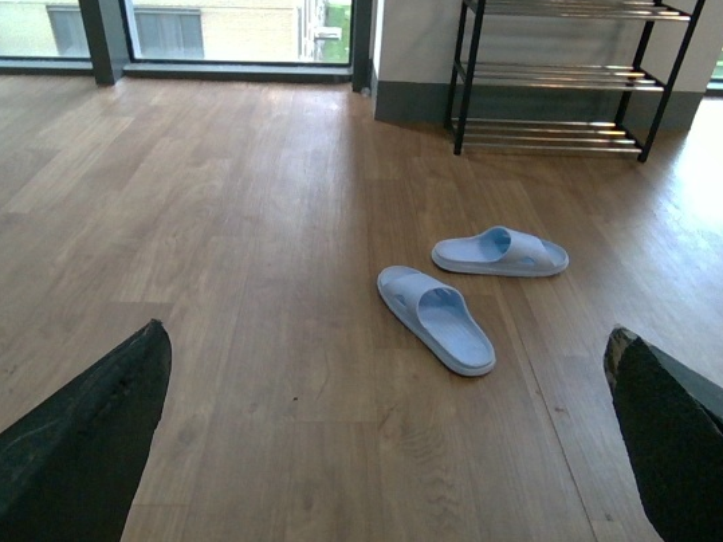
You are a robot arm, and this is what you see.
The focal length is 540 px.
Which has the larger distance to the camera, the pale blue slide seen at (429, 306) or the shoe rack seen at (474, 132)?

The shoe rack.

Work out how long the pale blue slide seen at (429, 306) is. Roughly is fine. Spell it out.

Twenty-three centimetres.

